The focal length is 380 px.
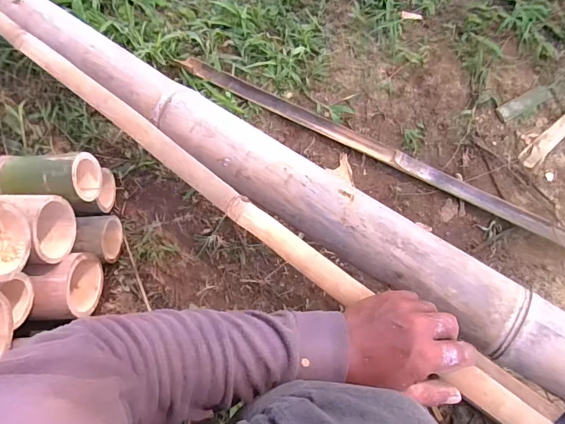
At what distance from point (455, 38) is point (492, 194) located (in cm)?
38.6

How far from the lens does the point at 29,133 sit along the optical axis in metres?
0.77

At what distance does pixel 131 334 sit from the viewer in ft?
0.90

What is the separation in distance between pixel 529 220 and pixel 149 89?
68.8 centimetres

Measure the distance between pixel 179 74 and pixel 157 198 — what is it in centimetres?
27.3

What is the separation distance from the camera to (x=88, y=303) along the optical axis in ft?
1.93

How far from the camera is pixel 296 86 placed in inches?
31.51

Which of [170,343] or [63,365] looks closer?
[63,365]

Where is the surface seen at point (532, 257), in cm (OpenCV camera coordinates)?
(46.0, 8.4, 66.3)

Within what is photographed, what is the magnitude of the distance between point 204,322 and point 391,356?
0.518ft

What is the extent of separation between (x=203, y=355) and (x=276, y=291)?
1.153ft

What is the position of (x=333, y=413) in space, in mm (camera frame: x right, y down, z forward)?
(31, 122, 229)

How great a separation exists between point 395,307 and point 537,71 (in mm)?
780

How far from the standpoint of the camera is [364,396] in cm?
24.6

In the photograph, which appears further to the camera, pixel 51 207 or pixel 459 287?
pixel 51 207

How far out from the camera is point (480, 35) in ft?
2.74

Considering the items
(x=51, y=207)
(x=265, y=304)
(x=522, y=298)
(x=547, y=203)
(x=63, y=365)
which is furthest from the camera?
(x=547, y=203)

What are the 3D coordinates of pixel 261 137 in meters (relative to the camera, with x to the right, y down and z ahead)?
(-0.029, -0.106, 0.545)

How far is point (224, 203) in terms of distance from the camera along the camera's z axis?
1.453 feet

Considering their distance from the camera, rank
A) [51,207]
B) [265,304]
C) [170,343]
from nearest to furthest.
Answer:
[170,343], [51,207], [265,304]

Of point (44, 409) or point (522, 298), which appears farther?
point (522, 298)

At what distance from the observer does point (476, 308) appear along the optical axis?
1.379 ft

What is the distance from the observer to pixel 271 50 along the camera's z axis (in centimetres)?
82.1
